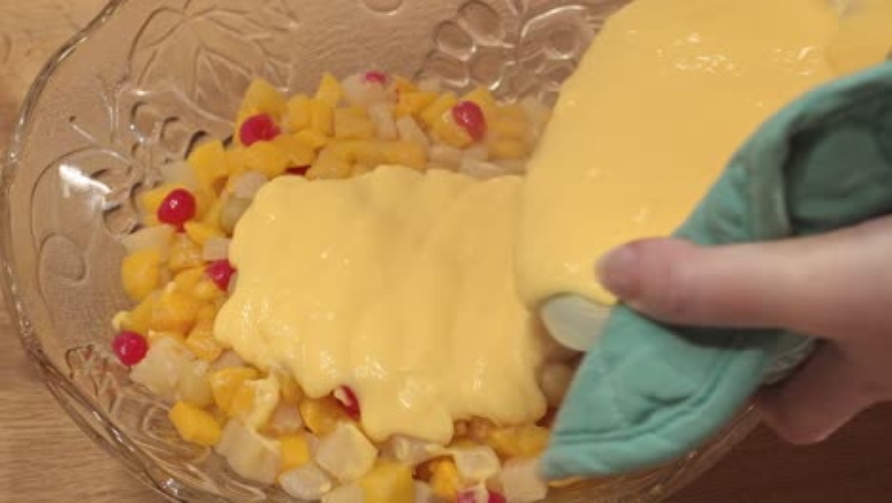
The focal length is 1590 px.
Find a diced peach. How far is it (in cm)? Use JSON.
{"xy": [519, 441], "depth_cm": 56.1}
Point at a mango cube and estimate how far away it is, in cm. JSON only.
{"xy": [195, 425], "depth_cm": 57.9}
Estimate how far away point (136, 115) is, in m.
0.66
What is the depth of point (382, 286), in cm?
57.8
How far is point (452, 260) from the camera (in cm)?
58.5
